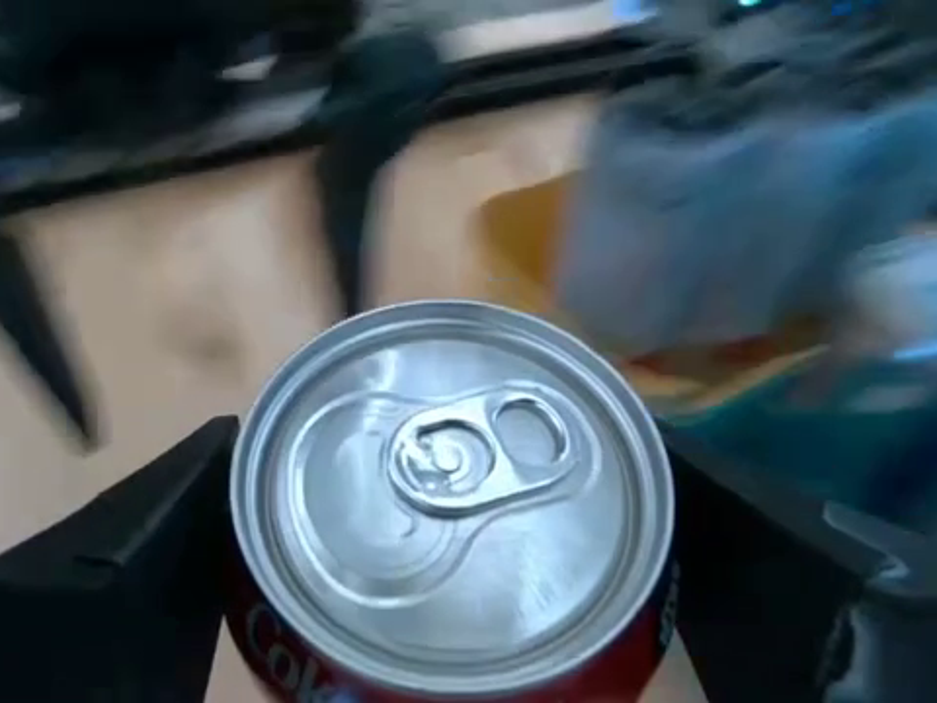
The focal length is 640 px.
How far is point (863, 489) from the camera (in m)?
0.213
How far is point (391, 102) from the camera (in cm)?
16.8
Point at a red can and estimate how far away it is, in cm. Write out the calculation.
Pixel: (453, 485)
Edges: (231, 501), (672, 501)
Size in pixels = 672 - 231 = 441 px
Real size ≈ 5.6 cm
Distance = focal length × real size / size in pixels = 640 × 5.6 / 441 = 8.1 cm
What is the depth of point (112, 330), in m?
0.363
